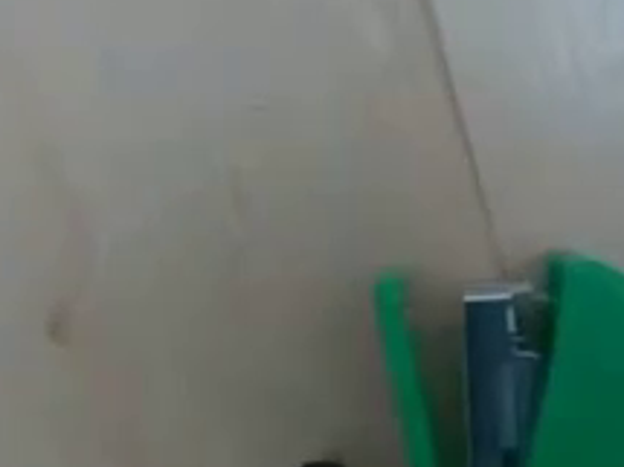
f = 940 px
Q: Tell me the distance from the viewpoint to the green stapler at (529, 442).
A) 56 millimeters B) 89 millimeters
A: B)
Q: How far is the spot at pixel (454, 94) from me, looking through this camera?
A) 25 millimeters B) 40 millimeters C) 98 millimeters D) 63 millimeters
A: C)
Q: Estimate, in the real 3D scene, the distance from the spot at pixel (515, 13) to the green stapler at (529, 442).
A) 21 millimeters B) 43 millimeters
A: B)
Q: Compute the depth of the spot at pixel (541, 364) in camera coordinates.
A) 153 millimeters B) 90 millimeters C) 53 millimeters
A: B)
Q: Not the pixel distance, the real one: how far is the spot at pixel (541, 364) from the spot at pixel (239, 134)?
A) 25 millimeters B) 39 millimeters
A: B)
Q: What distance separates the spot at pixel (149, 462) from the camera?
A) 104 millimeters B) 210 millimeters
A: A)
